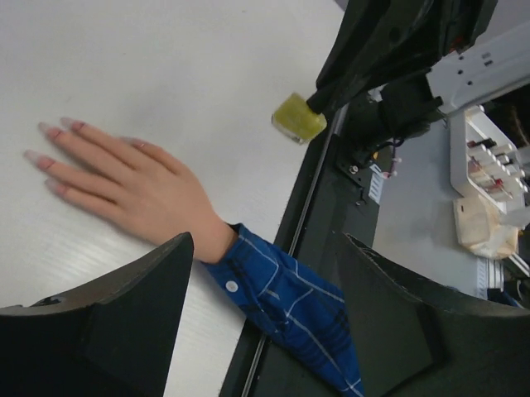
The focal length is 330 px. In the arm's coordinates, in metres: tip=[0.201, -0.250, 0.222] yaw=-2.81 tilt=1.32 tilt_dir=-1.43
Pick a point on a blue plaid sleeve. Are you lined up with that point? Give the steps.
Blue plaid sleeve: pixel (293, 305)
Where the gripper would land if lowered straight down: (139, 285)
Gap right in the picture: about 0.158 m
Gap up in the picture: about -0.014 m
Picture right, in the arm's axes = (cos(yaw), sin(yaw)) = (cos(-2.81), sin(-2.81)) = (-0.946, -0.326)
Picture up, in the arm's axes = (-sin(yaw), cos(yaw)) = (0.326, -0.946)
Move = gap right * picture right + gap up * picture up = 0.158 * (-0.946, -0.326) + (-0.014) * (0.326, -0.946) = (-0.154, -0.038) m
Goal = tip + move = (0.201, -0.250) + (-0.154, -0.038) = (0.047, -0.288) m
Distance to move = sqrt((-0.154)^2 + (-0.038)^2) = 0.159 m
Lined up (within 0.02 m)? 0.159 >= 0.02, so no
